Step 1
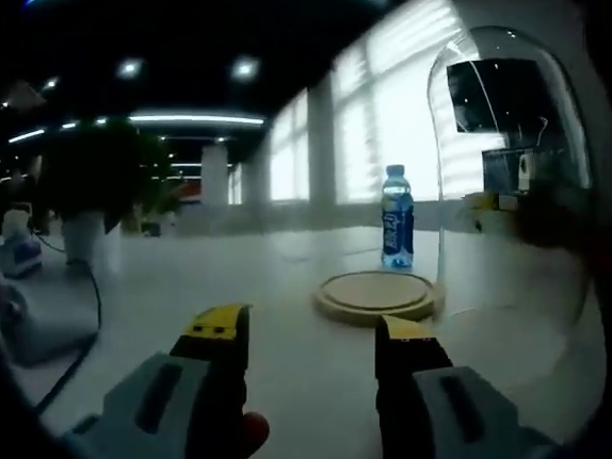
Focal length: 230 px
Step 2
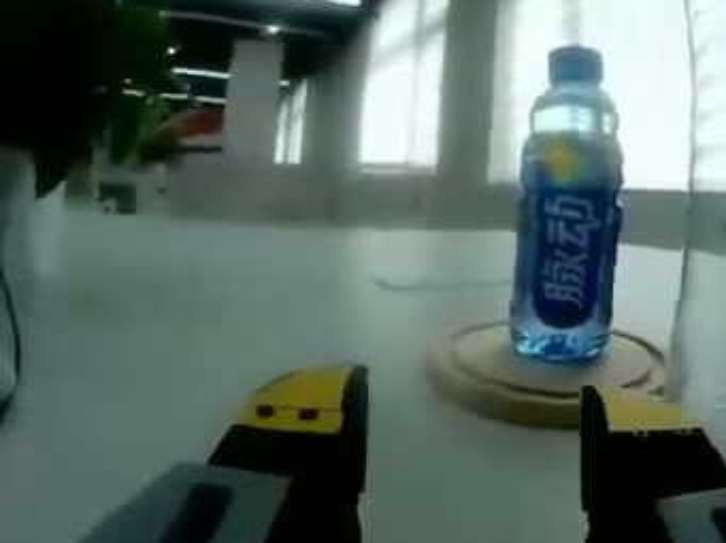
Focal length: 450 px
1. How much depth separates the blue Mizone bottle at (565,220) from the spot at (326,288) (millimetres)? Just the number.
289
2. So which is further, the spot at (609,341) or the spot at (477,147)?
spot at (477,147)
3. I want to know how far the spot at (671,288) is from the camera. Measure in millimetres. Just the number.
536
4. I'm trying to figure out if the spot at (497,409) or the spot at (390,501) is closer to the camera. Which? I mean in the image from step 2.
spot at (390,501)
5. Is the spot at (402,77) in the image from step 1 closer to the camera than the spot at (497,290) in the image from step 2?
Nope.
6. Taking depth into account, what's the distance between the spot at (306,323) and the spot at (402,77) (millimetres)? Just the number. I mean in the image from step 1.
2101
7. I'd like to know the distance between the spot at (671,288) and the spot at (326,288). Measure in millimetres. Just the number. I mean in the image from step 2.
477
